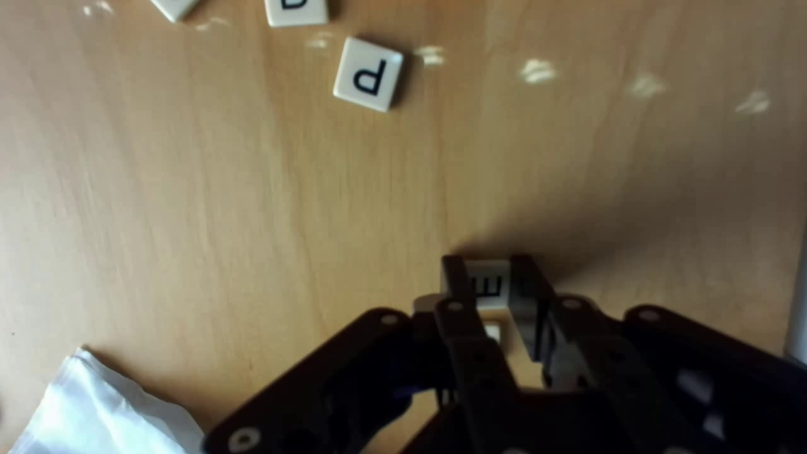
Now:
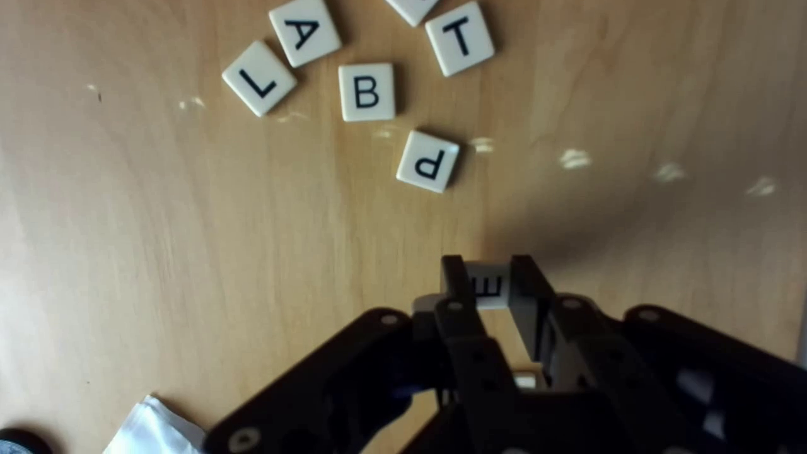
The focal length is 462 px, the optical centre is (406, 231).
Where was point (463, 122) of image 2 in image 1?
[407, 27]
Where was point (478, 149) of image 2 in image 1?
[426, 60]
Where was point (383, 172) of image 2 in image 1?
[319, 89]
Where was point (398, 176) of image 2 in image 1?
[336, 93]
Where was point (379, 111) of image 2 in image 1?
[309, 13]
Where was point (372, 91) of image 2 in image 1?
out of view
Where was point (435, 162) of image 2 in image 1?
[376, 75]
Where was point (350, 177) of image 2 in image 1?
[283, 95]
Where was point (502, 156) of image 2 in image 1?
[454, 69]
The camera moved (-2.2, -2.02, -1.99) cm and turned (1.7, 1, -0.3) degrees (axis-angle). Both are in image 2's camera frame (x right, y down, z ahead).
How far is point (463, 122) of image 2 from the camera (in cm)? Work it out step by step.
Match in image 1: (407, 27)
Lens distortion: small
Without the rotation = (407, 27) rotated by (-1.7, -1, 0.3) degrees = (400, 43)
Shift in y = 43 - 122 = -79 px
Pixels from centre = 43 - 231 = -188 px
Depth = (focal length * move down - pixels from centre * move ahead) / shift = (462 * (-2.02) - (-188) * (-1.99)) / (-79) = (-933.24 - 374.12) / (-79) = -1307.36 / (-79) = 16.5 cm
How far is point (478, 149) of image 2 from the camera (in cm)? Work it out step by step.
Match in image 1: (426, 60)
Lens distortion: small
Without the rotation = (426, 60) rotated by (-1.7, -1, 0.3) degrees = (419, 76)
Shift in y = 76 - 149 = -73 px
Pixels from centre = 76 - 231 = -155 px
Depth = (focal length * move down - pixels from centre * move ahead) / shift = (462 * (-2.02) - (-155) * (-1.99)) / (-73) = (-933.24 - 308.45) / (-73) = -1241.69 / (-73) = 17.0 cm
